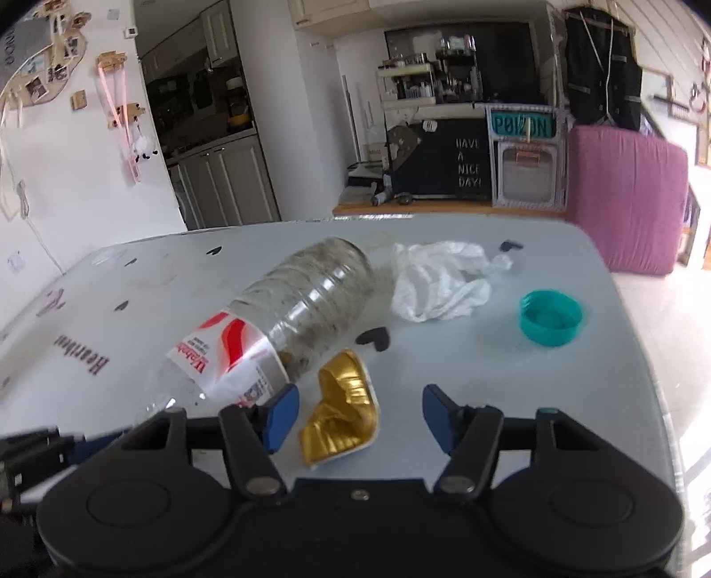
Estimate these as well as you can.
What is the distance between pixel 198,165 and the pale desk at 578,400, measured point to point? I get 283.9 cm.
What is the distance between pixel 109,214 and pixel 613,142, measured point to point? I get 213.7 cm.
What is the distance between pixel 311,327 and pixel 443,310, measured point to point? I get 10.1 cm.
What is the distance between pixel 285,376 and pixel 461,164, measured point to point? I get 188.5 cm.
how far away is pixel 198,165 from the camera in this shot 226.6 cm, roughly.
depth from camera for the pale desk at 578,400 I'd say 16.5 cm.
